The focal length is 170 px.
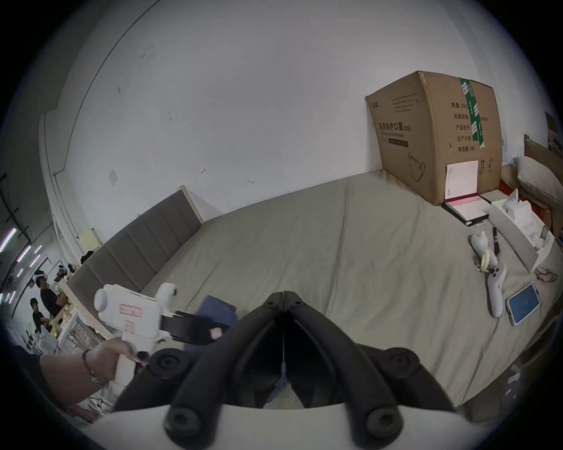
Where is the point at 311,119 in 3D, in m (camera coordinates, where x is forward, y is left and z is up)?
(0.896, -0.190, 0.663)

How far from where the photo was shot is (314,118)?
2.919 ft

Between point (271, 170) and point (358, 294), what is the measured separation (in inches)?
38.37

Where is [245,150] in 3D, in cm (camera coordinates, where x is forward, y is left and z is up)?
(105.9, 25.0, 51.7)

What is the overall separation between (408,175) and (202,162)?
1351 mm

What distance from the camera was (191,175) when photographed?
3.959 feet

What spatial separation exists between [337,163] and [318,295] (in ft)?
2.97

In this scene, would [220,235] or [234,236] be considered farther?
[220,235]

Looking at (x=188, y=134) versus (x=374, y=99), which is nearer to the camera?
(x=374, y=99)

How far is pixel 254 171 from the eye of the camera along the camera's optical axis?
1129 mm

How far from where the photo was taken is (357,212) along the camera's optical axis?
2.045 ft

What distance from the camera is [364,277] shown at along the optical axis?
1.206ft

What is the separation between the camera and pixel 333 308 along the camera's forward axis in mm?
328

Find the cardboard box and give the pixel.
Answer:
[431, 133]

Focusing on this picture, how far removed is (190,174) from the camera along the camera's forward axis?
1203 mm

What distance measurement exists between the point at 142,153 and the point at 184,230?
36.82 inches

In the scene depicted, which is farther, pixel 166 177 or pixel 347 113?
pixel 166 177

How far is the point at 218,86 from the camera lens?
82.6cm

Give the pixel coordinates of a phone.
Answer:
(523, 302)
